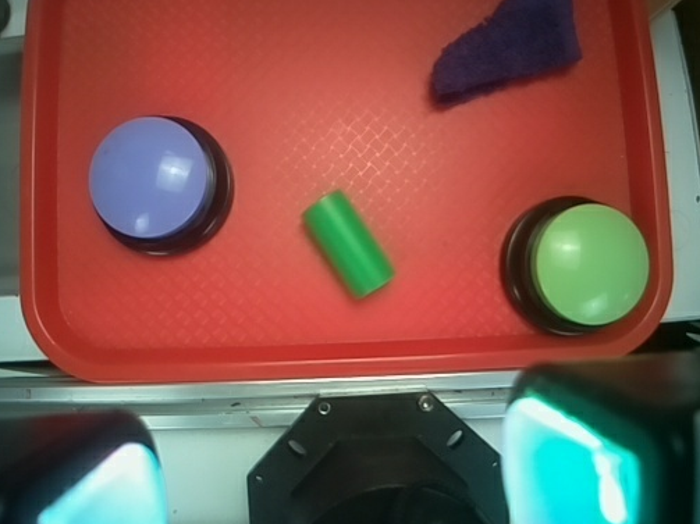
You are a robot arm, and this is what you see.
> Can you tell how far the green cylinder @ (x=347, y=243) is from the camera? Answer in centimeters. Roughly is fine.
About 27 cm
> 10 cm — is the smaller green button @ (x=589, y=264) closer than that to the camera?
No
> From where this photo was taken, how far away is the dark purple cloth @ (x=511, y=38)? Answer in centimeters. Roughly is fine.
About 29 cm
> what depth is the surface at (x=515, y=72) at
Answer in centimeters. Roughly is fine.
About 29 cm
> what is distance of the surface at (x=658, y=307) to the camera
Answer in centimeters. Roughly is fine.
About 28 cm
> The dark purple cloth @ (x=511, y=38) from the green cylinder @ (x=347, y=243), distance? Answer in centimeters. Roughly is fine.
About 17 cm
